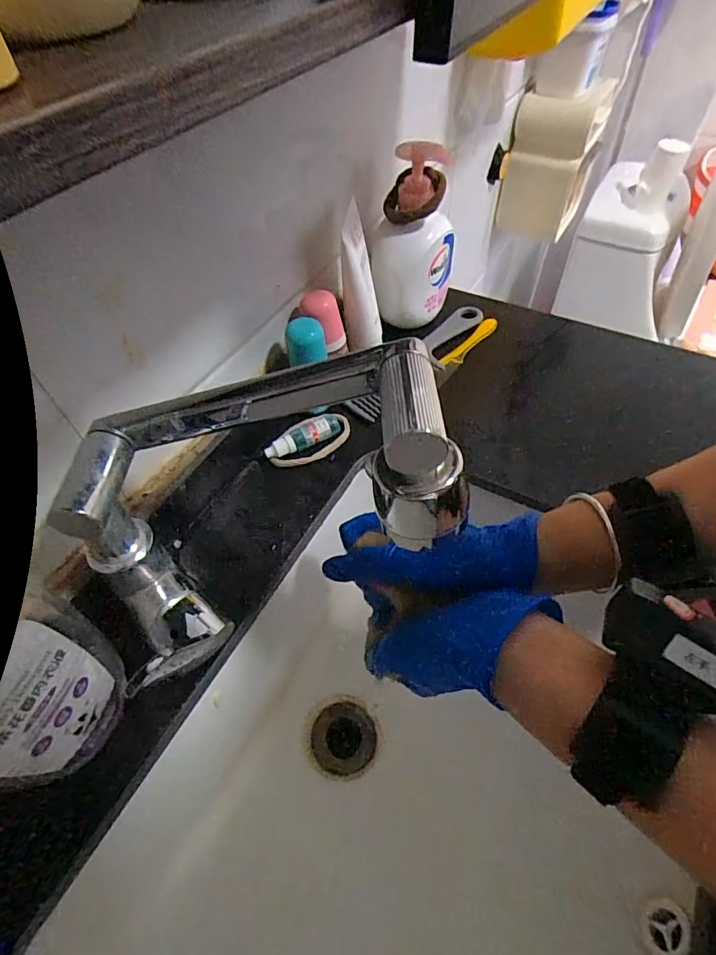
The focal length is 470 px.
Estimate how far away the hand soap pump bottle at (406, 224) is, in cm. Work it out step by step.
Edges: (411, 141), (411, 331)
Physical size ≈ 19.3 cm
Size in pixels = 331 − 141 = 190 px
Distance = focal length × physical size / size in pixels = 470 × 19.3 / 190 = 47.7 cm
